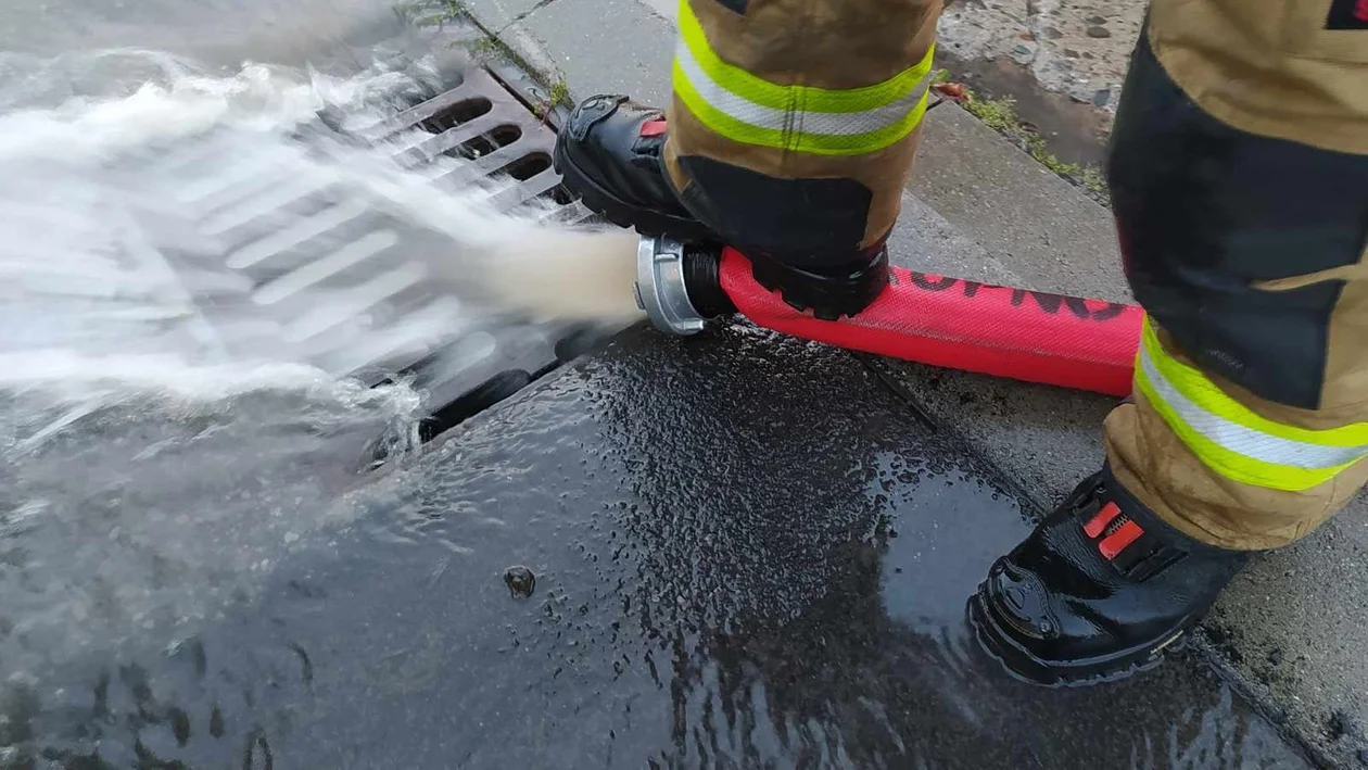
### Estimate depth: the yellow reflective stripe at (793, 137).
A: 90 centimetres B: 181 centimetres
A

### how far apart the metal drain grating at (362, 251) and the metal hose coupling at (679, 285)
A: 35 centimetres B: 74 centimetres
A

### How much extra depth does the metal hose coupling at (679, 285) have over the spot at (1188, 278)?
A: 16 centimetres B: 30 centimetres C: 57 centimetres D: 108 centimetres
B

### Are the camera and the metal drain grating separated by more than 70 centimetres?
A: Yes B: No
A

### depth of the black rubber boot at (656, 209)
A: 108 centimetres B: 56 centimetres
A

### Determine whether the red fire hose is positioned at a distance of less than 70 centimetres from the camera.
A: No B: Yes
A

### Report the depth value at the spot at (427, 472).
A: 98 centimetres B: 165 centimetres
A

